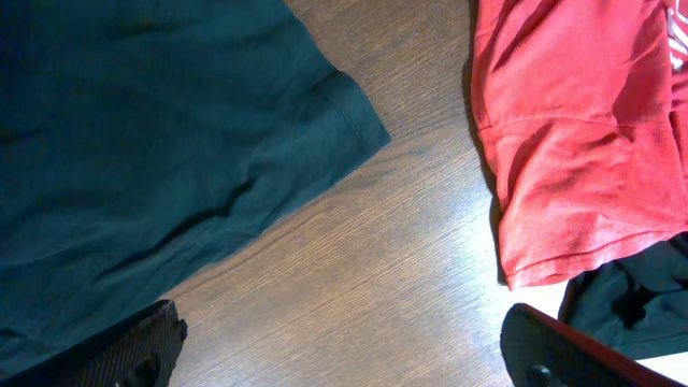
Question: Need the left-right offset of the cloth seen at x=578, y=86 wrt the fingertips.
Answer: Right 0.193m.

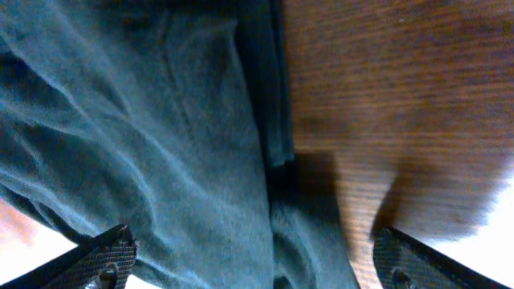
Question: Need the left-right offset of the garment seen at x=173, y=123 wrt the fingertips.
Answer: Left 0.032m.

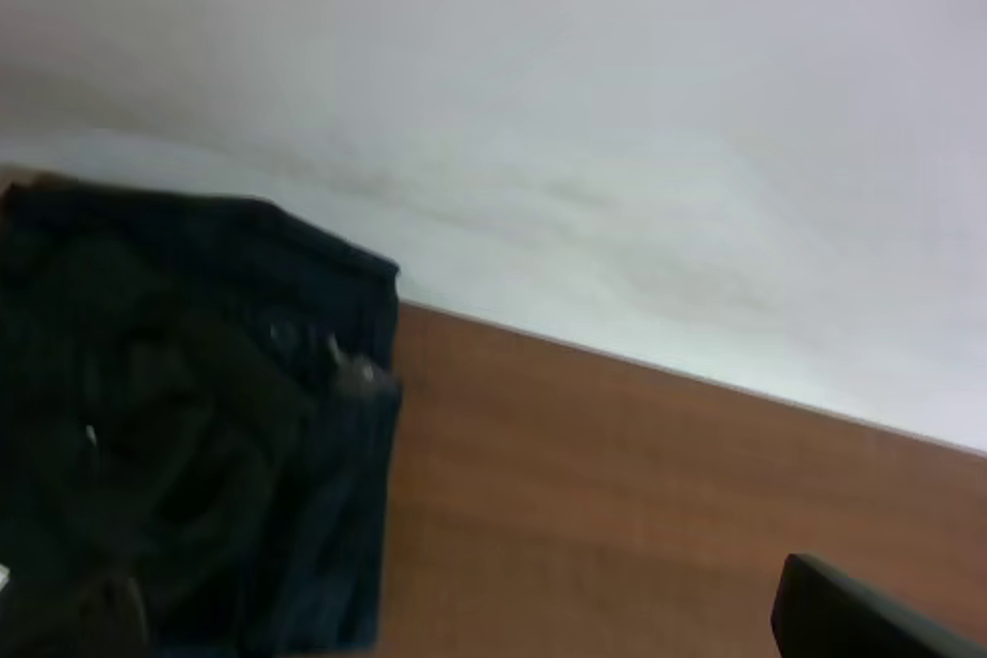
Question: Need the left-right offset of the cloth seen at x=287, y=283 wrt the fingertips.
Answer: Left 0.113m.

